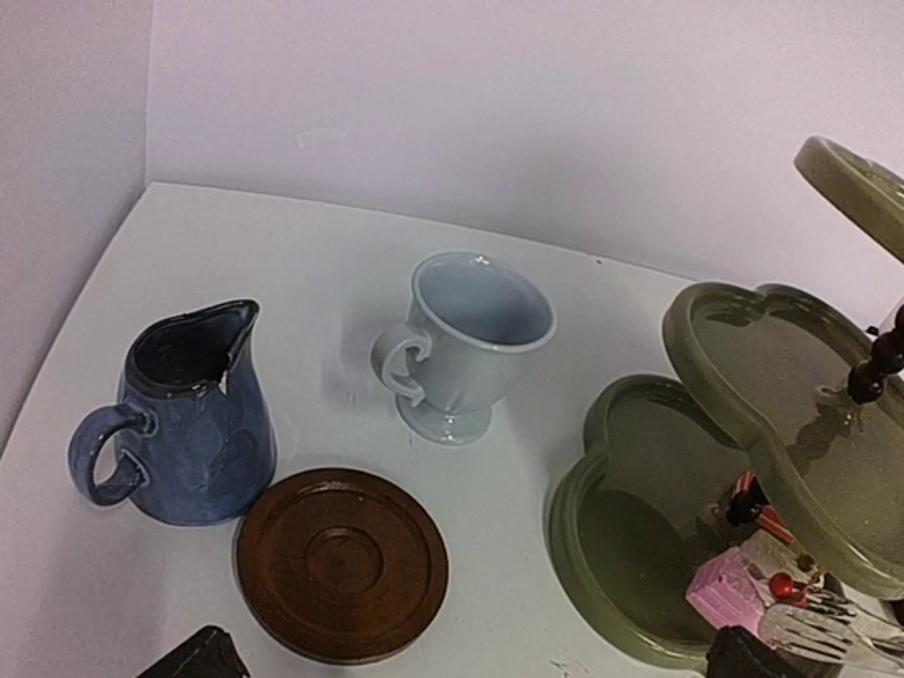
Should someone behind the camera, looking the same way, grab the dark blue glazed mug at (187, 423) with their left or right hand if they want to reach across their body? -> right
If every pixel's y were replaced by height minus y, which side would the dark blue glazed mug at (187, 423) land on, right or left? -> left
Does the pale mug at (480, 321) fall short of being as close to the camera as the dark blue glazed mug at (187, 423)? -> yes
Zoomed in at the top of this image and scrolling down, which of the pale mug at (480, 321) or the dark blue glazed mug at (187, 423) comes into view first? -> the pale mug
